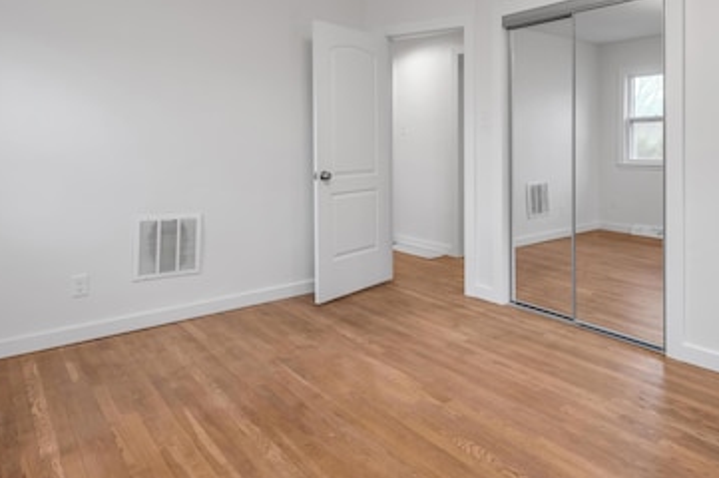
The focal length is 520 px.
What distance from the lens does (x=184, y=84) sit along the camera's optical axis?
12.1ft

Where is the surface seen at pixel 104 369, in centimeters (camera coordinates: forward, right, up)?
(317, -130, -66)

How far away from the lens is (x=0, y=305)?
337 cm

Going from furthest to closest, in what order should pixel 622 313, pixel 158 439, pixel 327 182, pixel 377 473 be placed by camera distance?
pixel 327 182 > pixel 622 313 > pixel 158 439 > pixel 377 473

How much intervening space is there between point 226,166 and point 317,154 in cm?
66

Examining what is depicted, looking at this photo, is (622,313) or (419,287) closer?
(622,313)

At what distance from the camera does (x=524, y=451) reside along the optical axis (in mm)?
2069

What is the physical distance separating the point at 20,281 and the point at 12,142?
0.79m

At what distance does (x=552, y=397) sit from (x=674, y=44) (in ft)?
6.39

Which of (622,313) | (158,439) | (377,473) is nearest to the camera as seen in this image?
(377,473)

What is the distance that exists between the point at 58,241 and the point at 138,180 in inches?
21.7

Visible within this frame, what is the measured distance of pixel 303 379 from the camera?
113 inches

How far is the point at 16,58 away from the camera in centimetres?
320

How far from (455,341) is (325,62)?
7.16 ft

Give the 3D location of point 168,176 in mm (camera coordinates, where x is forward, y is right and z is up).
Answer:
(3748, -1235, 450)

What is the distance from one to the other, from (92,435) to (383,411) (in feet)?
3.89

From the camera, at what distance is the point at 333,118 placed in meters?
3.93

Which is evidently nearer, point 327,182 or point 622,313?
point 622,313

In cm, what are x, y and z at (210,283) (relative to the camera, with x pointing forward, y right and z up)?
(399, -100, -28)

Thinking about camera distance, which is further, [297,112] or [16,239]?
[297,112]

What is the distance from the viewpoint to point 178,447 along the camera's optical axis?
2.35 metres

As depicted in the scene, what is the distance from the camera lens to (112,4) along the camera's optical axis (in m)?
3.39

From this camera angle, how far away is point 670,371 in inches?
102
